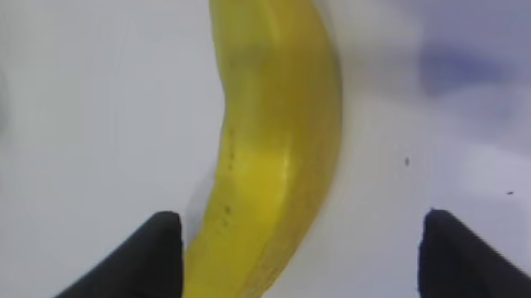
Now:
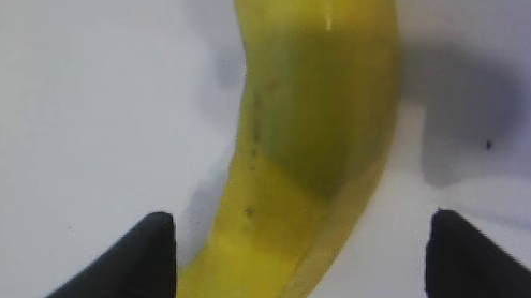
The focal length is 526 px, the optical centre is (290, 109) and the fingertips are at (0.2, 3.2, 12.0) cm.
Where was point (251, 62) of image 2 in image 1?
[228, 101]
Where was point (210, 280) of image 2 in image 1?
[201, 262]
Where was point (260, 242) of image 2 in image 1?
[236, 234]
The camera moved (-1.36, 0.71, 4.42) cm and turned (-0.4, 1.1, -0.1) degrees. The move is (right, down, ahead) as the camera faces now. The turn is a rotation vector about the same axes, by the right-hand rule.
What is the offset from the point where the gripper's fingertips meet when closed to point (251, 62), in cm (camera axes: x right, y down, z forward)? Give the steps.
Match in image 1: (228, 101)
Lens distortion: small
With the camera's turn undone = (228, 101) rotated by (0.4, -1.1, 0.1) degrees = (218, 97)
Parallax in y = 97 - 62 = 35 px
Pixels from centre = 97 - 109 = -12 px
Depth = (focal length * move down - pixels from centre * move ahead) / parallax = (526 * 0.71 - (-12) * 4.42) / 35 = (373.46 - (-53.04)) / 35 = 426.5 / 35 = 12.2 cm
Right of the camera = (x - centre x) * depth / focal length = (251 - 290) * 12.2 / 526 = -0.9 cm
Down from the camera = (y - centre y) * depth / focal length = (62 - 109) * 12.2 / 526 = -1.1 cm
From the fingertips = (right, down, depth) - fingertips = (-0.9, -1.1, 12.2) - (0.2, 3.2, 12.0) = (-1.1, -4.3, 0.2) cm
Between the fingers? no
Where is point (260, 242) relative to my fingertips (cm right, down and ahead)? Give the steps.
Match in image 1: (236, 234)
Lens distortion: small
With the camera's turn undone = (236, 234) rotated by (0.4, -1.1, 0.1) degrees = (226, 230)
Parallax in x = 226 - 260 = -34 px
Pixels from centre = 226 - 290 = -64 px
Depth = (focal length * move right - pixels from centre * move ahead) / parallax = (526 * (-1.36) - (-64) * 4.42) / (-34) = (-715.36 - (-282.88)) / (-34) = -432.48 / (-34) = 12.7 cm
Right of the camera = (x - centre x) * depth / focal length = (260 - 290) * 12.7 / 526 = -0.7 cm
Down from the camera = (y - centre y) * depth / focal length = (242 - 109) * 12.7 / 526 = 3.2 cm
From the fingertips = (right, down, depth) - fingertips = (-0.7, 3.2, 12.7) - (0.2, 3.2, 12.0) = (-0.9, 0.0, 0.7) cm
Between the fingers? maybe
